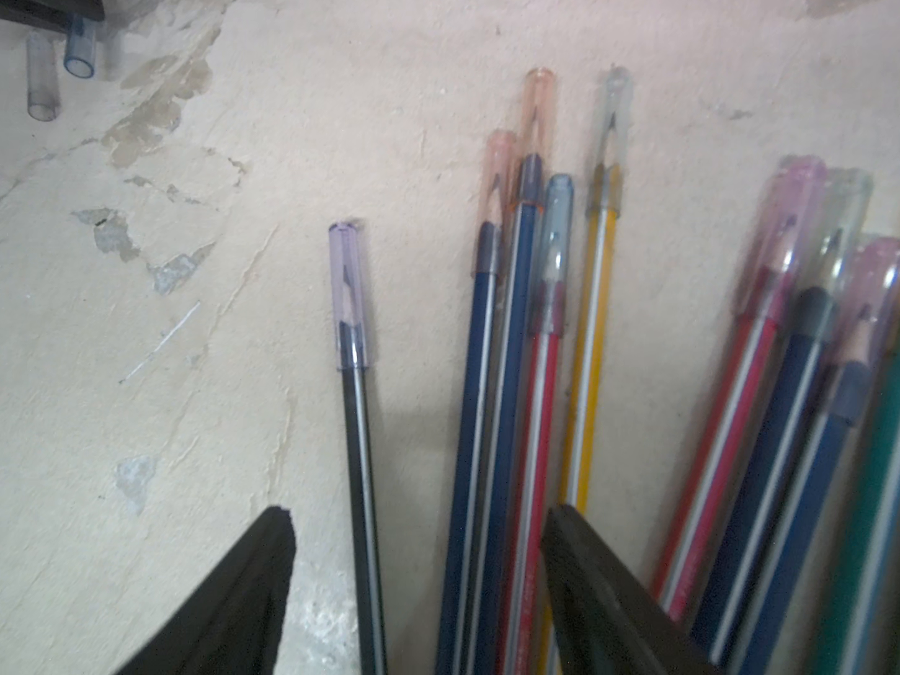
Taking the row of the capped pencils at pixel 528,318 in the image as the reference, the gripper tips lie below it.
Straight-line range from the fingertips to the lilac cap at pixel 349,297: 7.4 cm.
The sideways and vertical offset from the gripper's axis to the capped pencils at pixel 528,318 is 3.2 cm to the right and 2.7 cm up.
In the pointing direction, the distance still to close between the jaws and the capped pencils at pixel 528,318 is 4.8 cm.
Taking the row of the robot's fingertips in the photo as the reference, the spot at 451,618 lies below it.
